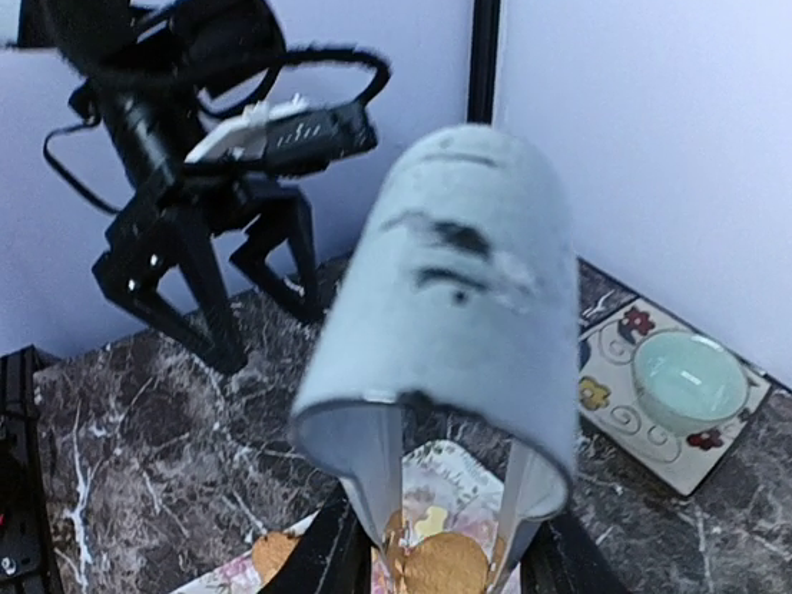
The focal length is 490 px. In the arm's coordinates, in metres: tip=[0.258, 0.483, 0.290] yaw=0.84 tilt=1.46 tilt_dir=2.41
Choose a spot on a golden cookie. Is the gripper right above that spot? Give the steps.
Golden cookie: pixel (272, 550)
Going straight down, the gripper lands at: (446, 500)
Gap right in the picture ≈ -0.111 m
Gap up in the picture ≈ 0.086 m (measured in the arm's xy plane; from this camera angle, the point appears below the landing spot)
Picture right, in the arm's axes = (cos(yaw), sin(yaw)) = (cos(0.84), sin(0.84)) = (0.667, 0.745)
Picture up, in the arm's axes = (-sin(yaw), cos(yaw)) = (-0.745, 0.667)
Move = gap right * picture right + gap up * picture up = -0.111 * (0.667, 0.745) + 0.086 * (-0.745, 0.667) = (-0.138, -0.025) m
New position = tip + move = (0.258, 0.483) + (-0.138, -0.025) = (0.120, 0.458) m
Length of the move = sqrt((-0.138)^2 + (-0.025)^2) = 0.140 m
Lined up (within 0.02 m)? 0.140 >= 0.02, so no
